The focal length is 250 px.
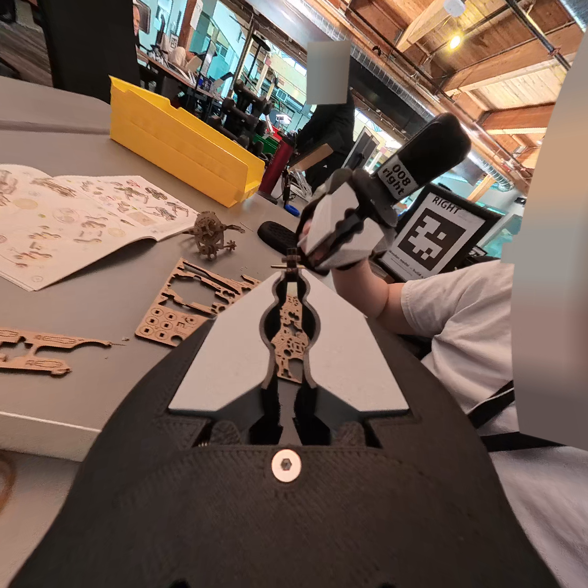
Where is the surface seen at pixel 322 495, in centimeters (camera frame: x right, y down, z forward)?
(0.5, 3.8, 4.6)

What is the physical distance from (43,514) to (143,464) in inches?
4.58

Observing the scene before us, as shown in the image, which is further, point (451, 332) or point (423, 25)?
point (423, 25)

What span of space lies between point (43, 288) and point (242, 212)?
437 mm

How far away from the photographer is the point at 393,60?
4568 mm

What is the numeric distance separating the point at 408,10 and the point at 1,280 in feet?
20.271

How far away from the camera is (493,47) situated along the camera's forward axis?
11.934 ft

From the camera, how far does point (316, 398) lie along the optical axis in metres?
0.071

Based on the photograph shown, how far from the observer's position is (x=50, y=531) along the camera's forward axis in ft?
0.148

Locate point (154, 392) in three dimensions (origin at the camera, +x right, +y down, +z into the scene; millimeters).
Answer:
(-39, 28, 69)

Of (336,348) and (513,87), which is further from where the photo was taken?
(513,87)

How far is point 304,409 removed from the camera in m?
0.235

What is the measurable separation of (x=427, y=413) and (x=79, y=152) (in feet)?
1.804

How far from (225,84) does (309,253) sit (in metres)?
6.522

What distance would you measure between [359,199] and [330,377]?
0.715 ft

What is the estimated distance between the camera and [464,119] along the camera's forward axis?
485.3cm

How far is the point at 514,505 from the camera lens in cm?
26.3

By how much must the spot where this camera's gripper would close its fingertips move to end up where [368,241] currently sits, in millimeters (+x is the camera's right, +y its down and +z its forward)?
(66, -32, 65)

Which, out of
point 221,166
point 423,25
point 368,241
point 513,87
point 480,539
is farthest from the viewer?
point 513,87

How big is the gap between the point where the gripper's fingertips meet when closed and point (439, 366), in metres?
0.343

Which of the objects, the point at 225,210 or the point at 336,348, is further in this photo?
the point at 225,210

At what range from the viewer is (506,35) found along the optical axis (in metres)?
3.341

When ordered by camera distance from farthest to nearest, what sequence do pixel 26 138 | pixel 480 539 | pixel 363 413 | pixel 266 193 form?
pixel 266 193 > pixel 26 138 > pixel 363 413 > pixel 480 539

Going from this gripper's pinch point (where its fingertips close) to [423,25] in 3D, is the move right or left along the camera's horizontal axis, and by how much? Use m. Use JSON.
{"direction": "right", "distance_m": 1.904}

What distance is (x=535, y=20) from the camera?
283.8cm

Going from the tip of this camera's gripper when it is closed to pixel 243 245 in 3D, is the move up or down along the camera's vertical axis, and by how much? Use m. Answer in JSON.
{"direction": "up", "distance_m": 0.074}

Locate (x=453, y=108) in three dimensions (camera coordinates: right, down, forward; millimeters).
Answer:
(3111, -3632, 4824)
